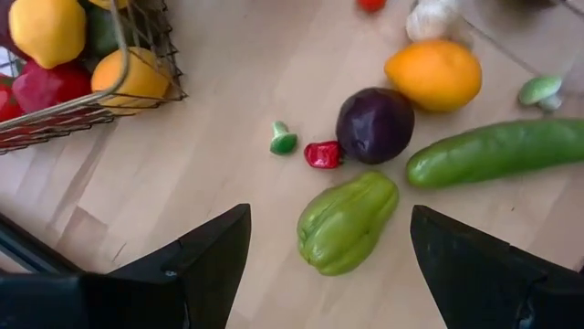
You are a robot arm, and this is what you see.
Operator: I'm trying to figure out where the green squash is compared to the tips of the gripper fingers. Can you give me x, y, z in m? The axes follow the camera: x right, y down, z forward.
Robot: [0.032, 0.025, 0.127]
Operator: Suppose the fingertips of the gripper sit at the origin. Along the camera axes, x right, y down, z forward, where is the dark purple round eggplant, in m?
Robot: [0.055, -0.054, 0.130]
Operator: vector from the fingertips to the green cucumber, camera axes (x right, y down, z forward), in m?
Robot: [0.156, -0.032, 0.128]
